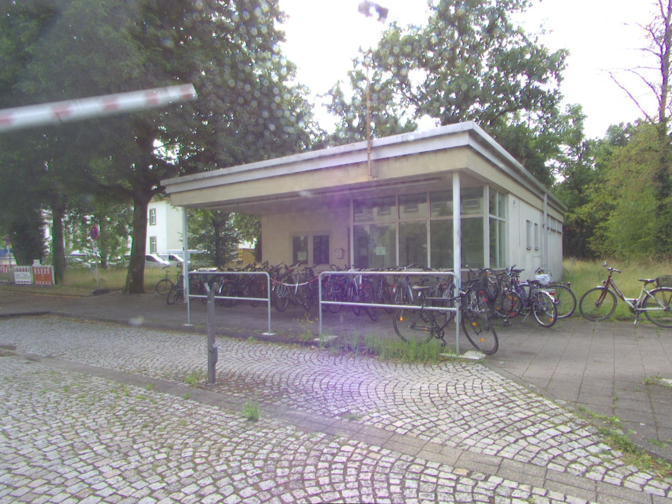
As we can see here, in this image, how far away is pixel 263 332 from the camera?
8068 mm

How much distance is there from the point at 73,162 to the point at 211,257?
29.4m

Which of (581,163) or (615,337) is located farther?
(581,163)

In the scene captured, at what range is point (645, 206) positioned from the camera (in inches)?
1001

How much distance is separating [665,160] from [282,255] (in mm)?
21465

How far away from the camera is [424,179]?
29.9 feet

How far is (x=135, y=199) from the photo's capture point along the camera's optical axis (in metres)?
17.2

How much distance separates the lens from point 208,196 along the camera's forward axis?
1233 centimetres

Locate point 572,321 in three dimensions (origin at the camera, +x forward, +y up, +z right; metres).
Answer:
(8.30, -1.37, 4.82)

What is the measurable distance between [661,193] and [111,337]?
26.7 meters

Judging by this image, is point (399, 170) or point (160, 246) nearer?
point (399, 170)

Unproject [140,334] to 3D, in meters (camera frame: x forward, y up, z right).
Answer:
(8.96, -1.71, -4.23)

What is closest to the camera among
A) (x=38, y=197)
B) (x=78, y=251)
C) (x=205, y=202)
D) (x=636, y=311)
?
(x=636, y=311)

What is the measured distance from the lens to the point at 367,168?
9256 millimetres

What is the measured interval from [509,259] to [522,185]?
8.62 ft

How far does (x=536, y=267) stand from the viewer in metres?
15.0

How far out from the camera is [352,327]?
8.17m

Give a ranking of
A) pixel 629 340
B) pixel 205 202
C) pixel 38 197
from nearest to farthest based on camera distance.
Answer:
pixel 629 340
pixel 205 202
pixel 38 197

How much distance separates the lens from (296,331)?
7.99m

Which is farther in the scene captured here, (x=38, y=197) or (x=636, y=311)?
(x=38, y=197)

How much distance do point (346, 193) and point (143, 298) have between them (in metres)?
9.14

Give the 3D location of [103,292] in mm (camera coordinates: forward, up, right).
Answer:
(17650, -1652, -9854)

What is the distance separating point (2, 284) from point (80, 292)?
1046cm
